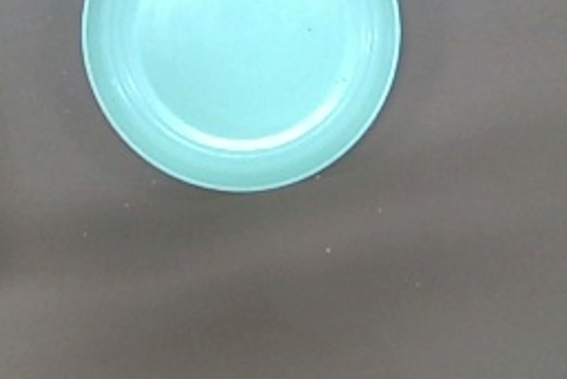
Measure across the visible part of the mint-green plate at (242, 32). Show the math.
Real size ≈ 20.0 cm
Edges: (83, 33), (399, 33)
Size in the image = 399 - 83 = 316 px
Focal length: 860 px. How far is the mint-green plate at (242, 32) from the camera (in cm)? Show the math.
Depth = focal length × real size / size in the image = 860 × 20.0 / 316 = 54.4 cm
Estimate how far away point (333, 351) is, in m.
0.599
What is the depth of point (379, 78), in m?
0.548
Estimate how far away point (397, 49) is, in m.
0.565
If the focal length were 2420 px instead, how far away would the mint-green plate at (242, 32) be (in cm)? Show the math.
Depth = focal length × real size / size in the image = 2420 × 20.0 / 316 = 153.2 cm
